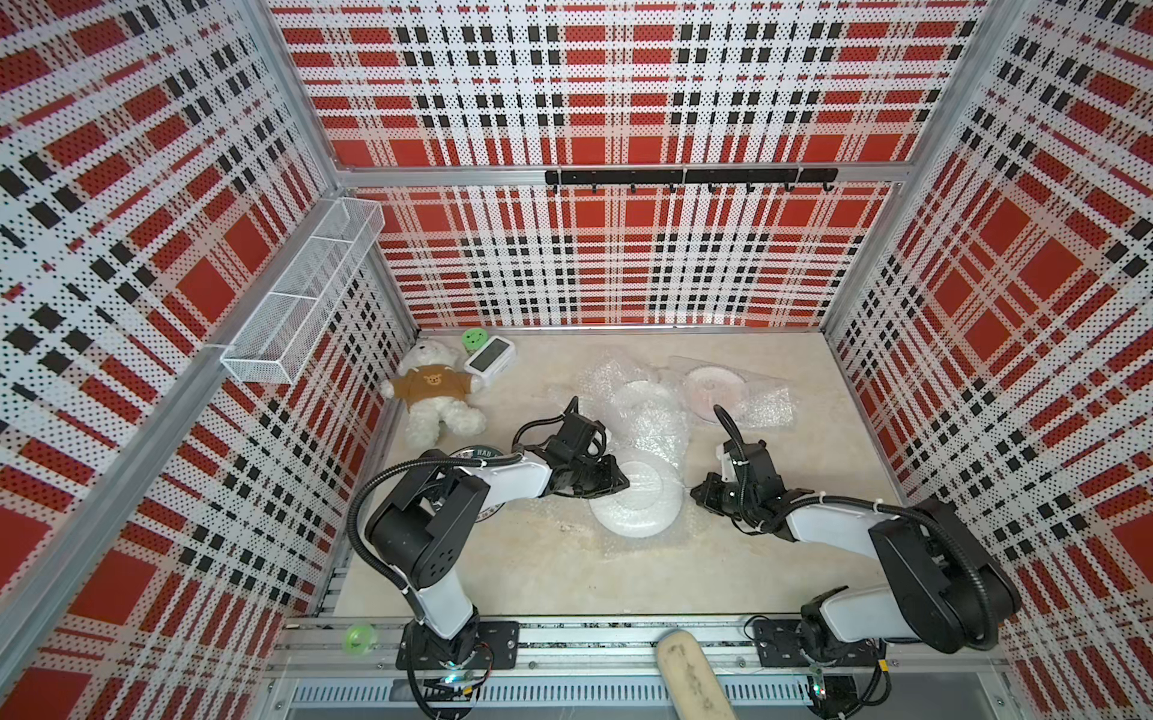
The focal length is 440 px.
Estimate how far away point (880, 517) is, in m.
0.51
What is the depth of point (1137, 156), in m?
0.55
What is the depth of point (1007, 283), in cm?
72.7
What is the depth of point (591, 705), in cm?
69.9
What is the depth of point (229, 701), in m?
0.66
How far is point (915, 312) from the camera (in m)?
0.94
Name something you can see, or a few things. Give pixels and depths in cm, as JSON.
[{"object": "white green small device", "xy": [485, 363], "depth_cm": 110.0}, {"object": "wooden brush handle", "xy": [695, 689], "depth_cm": 67.2}, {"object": "black hook rail", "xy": [632, 180], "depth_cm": 90.1}, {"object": "beige teddy bear", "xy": [438, 391], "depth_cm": 102.4}]
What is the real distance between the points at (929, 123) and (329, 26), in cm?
110.1
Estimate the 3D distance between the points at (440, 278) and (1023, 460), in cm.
123.8
